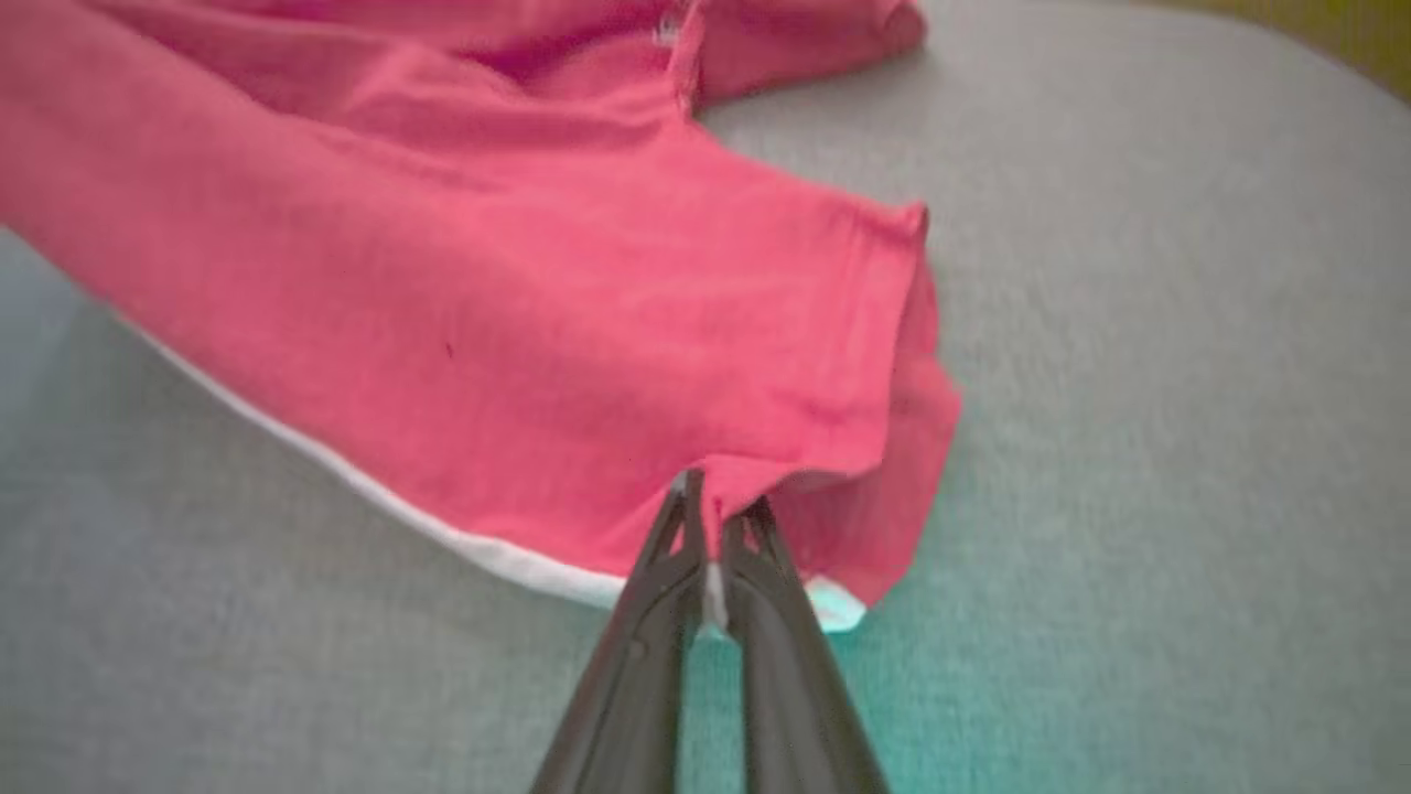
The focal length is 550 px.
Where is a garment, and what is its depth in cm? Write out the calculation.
Pixel: (497, 310)
Edges: (121, 315), (938, 315)
Size in the image = 938 - 121 = 817 px
Physical size ≈ 22.1 cm
Depth = focal length · physical size / size in the image = 550 · 22.1 / 817 = 14.9 cm
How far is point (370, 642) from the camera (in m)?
0.127
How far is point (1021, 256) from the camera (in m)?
0.181
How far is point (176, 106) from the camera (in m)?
0.136
